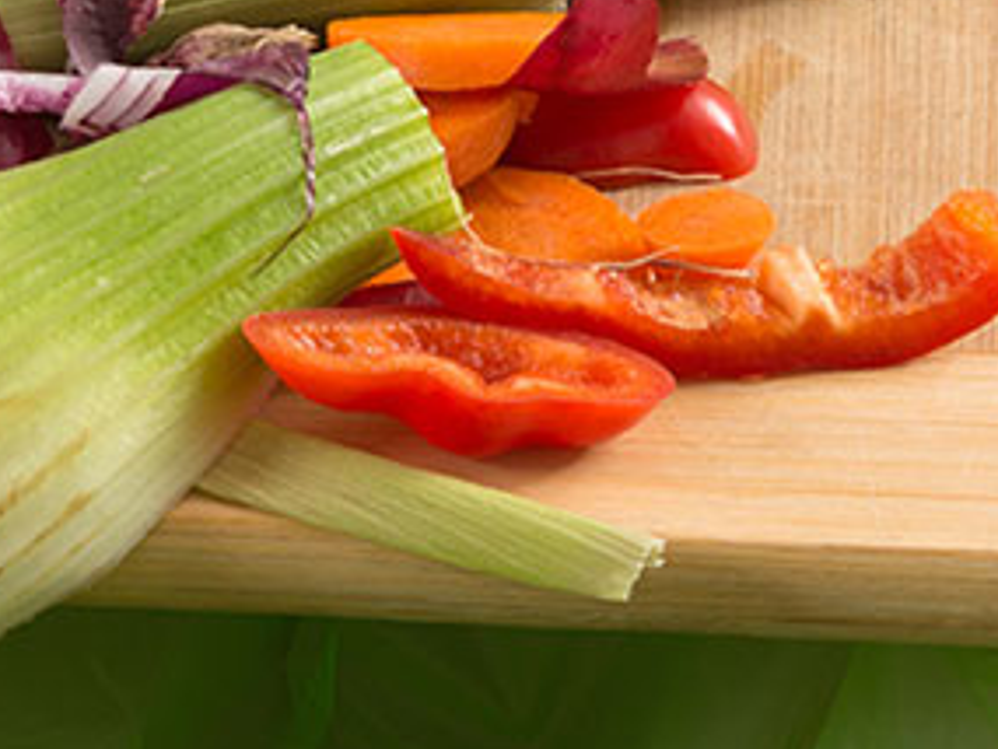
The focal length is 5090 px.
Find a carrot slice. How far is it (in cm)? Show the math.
Location: (449, 47)
Endpoints: (330, 40), (551, 33)
Apparent size = sqrt((551 - 330)^2 + (40 - 33)^2) = 221 px
Real size: about 3.5 cm
Depth = focal length * real size / apparent size = 5090 * 3.5 / 221 = 80.6 cm
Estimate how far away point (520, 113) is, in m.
0.808
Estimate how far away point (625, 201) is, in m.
0.800
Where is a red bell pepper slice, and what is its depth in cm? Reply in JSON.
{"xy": [758, 302], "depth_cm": 77.0}
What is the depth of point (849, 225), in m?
0.793
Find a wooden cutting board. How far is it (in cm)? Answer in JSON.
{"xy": [996, 57], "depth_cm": 82.6}
